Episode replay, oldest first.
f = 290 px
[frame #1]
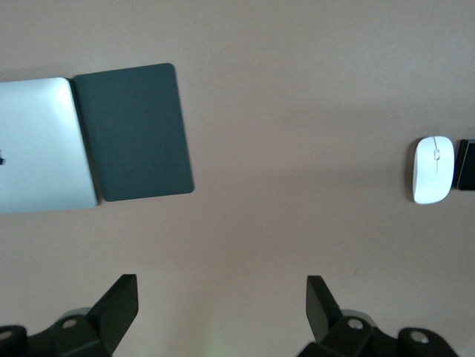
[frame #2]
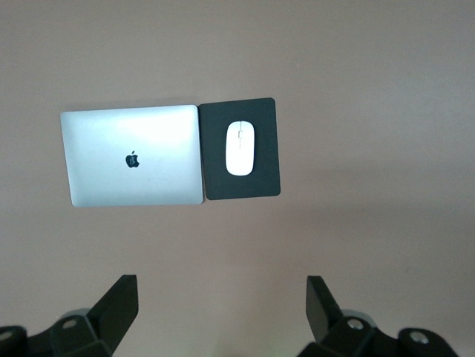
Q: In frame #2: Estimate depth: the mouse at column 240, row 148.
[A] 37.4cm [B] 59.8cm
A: [B] 59.8cm
